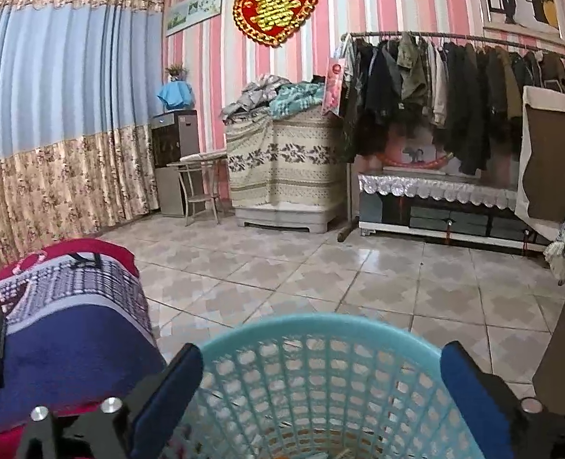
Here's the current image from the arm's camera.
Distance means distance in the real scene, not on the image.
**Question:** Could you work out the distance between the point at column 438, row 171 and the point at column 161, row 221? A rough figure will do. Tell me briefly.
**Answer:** Around 240cm, point to point.

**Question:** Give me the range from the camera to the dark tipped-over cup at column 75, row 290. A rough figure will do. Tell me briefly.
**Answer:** I can't spot any dark tipped-over cup.

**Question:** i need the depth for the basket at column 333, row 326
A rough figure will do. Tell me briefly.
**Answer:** It's 26cm away.

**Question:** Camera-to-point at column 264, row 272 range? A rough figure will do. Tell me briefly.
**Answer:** Estimated at 150cm.

